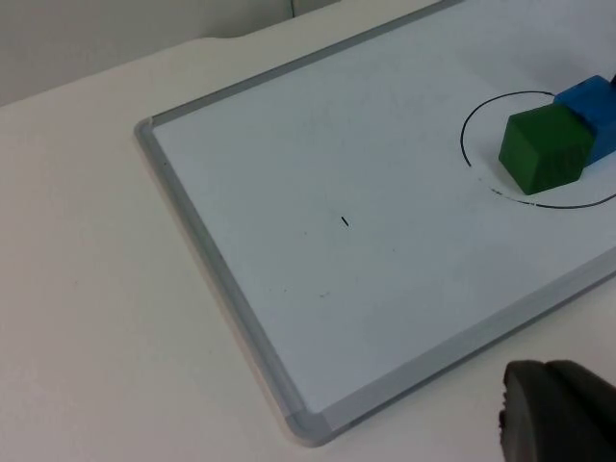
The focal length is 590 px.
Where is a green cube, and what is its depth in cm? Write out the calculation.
Location: (549, 143)
Edge pixels: (535, 110), (558, 186)
Size in pixels = √((558 - 535)² + (186 - 110)²) = 79 px
Physical size ≈ 6.7 cm
Depth = focal length × physical size / size in pixels = 590 × 6.7 / 79 = 50.0 cm
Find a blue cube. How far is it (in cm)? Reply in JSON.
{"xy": [591, 98], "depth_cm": 49.7}
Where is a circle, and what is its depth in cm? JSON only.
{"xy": [484, 127], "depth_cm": 56.8}
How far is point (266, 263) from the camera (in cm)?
49.2
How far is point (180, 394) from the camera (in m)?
0.43
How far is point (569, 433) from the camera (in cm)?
8.9
